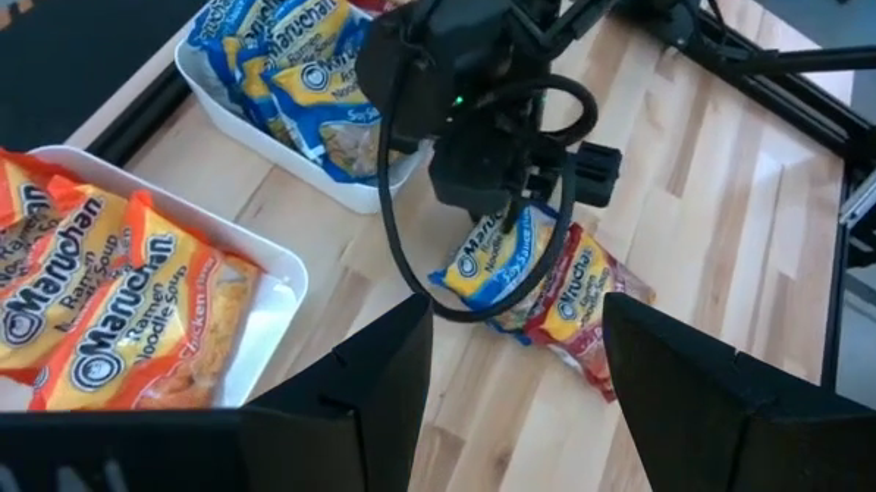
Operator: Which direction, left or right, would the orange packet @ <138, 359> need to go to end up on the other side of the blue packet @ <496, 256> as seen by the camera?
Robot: right
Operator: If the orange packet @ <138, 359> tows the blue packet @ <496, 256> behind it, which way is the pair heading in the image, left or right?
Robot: left
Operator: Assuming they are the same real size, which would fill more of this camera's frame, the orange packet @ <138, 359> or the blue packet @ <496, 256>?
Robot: the orange packet
